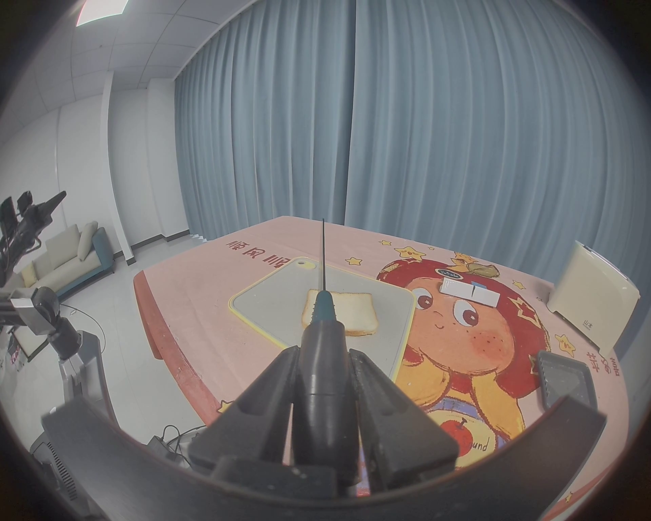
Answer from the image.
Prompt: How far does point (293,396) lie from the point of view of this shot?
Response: It's 6.2 cm away.

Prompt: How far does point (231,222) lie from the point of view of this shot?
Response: It's 184.2 cm away.

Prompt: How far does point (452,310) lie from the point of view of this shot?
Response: It's 24.6 cm away.

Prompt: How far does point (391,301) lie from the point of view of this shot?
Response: It's 26.6 cm away.

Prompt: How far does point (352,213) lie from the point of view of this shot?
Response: It's 106.1 cm away.

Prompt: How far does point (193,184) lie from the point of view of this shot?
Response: It's 202.8 cm away.

